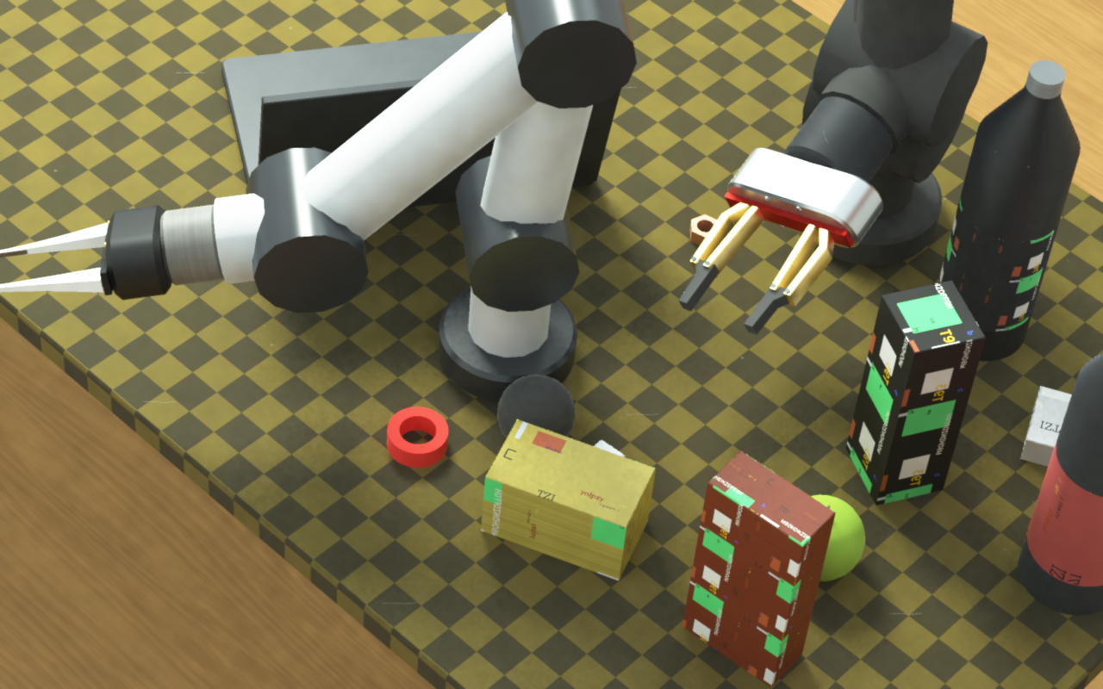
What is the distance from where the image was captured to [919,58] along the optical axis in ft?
7.591

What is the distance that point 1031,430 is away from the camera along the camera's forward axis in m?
2.351

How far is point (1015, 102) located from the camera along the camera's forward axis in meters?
2.260

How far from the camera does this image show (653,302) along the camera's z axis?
2.458 metres

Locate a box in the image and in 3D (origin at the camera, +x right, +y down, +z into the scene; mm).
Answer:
[567, 499], at (13, 126, 2207)

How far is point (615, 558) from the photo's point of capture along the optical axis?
2.226m

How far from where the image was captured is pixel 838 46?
7.680ft

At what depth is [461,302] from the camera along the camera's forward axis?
2394 mm

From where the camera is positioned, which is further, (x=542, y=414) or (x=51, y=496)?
(x=51, y=496)

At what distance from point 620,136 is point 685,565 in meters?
0.514

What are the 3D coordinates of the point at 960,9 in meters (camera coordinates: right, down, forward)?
(0.574, -0.471, 3.805)

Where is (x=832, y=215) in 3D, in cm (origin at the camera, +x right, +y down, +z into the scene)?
(23.5, -10.8, 226.9)

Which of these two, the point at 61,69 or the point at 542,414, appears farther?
the point at 61,69

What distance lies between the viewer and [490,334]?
7.674ft

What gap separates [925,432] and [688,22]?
0.629 metres

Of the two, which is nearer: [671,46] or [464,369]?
[464,369]

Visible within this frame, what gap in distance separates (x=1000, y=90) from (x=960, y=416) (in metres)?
1.520

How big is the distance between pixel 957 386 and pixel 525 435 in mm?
358
